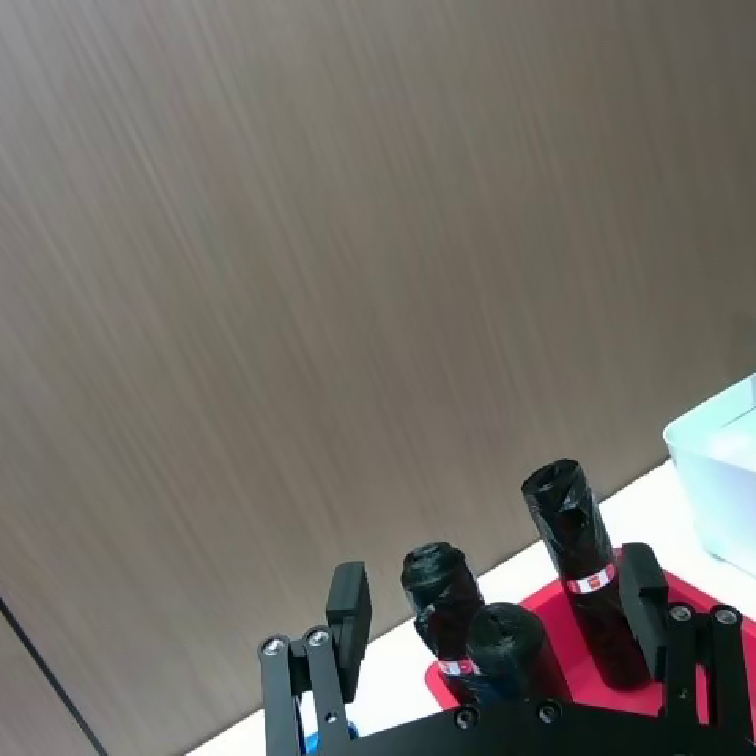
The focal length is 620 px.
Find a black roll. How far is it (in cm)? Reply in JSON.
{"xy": [558, 495], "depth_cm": 39.5}
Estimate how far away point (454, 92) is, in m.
0.540
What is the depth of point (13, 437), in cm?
43.2
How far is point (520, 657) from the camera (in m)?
0.275
